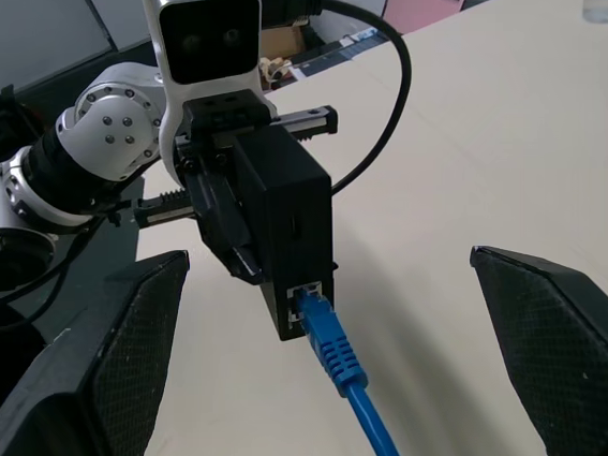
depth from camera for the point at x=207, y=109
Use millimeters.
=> I'd estimate 171 millimeters.
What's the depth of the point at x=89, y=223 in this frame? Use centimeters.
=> Somewhere near 28.5 centimeters.
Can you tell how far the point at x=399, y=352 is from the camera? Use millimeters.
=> Around 307 millimeters.
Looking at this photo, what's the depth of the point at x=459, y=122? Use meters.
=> About 0.472 meters.
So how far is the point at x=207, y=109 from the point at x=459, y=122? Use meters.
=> Looks like 0.374 meters.
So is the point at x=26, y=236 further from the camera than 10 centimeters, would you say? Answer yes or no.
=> Yes
